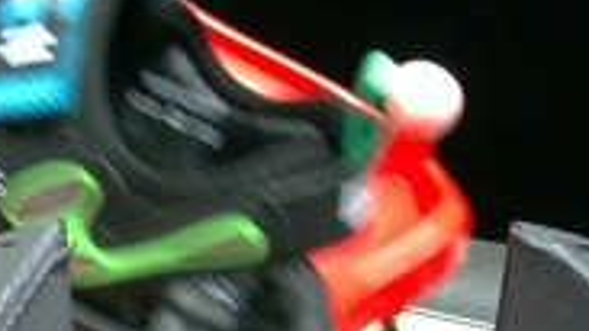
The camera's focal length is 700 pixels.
### Work out whether pixel column 436, row 255 or pixel column 394, row 1 is the more distant one.
pixel column 394, row 1

### Work out whether pixel column 420, row 56 or pixel column 368, row 271 is the more distant one.
pixel column 420, row 56

### Work out whether pixel column 542, row 33 or pixel column 246, row 229 is the more distant one.
pixel column 542, row 33

